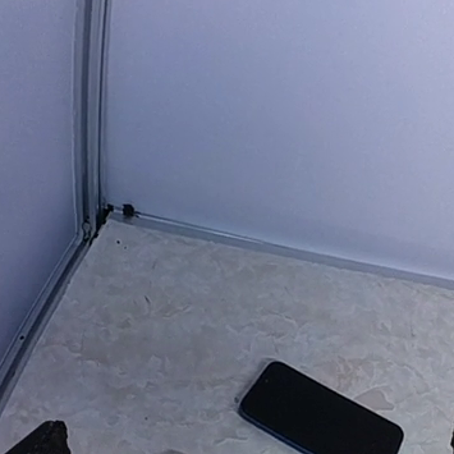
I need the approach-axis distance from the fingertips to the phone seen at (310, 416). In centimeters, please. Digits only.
20.1
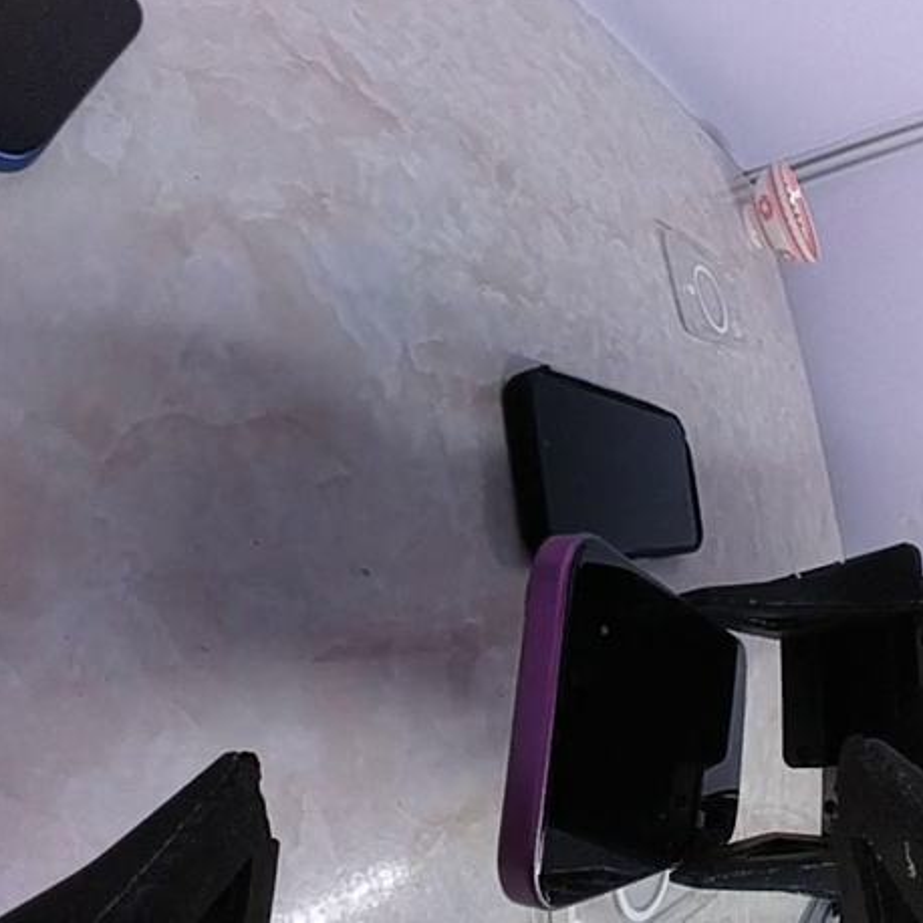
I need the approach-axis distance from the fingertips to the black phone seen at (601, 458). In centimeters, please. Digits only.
20.4
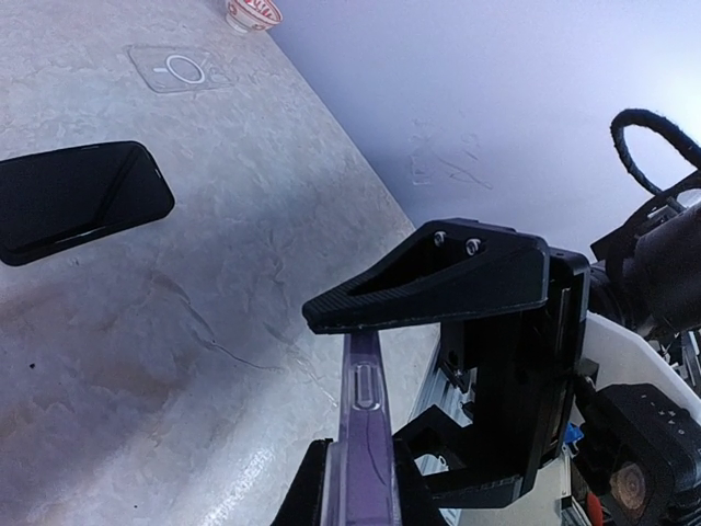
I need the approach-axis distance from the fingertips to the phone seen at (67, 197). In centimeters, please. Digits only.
14.8
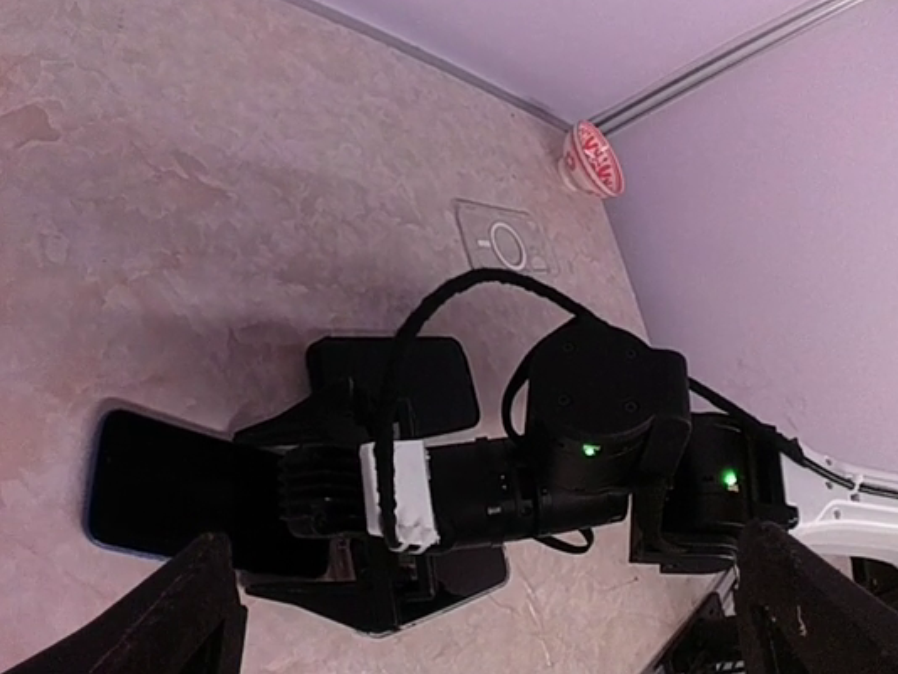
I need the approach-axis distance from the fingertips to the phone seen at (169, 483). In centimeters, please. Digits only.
12.6
